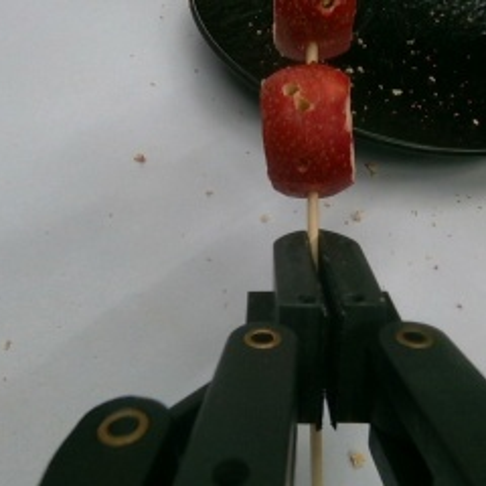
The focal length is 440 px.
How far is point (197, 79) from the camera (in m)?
0.21
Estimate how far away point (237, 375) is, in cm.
6.3
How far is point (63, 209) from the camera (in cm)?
15.9
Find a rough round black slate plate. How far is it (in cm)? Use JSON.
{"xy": [464, 90], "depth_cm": 21.9}
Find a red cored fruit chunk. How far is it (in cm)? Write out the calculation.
Location: (306, 134)
Endpoints: (303, 65), (311, 190)
Span in the image = sqrt((311 - 303)^2 + (190 - 65)^2) = 125 px
Physical span ≈ 2.5 cm
Depth = focal length * physical span / span in the image = 440 * 2.5 / 125 = 8.8 cm
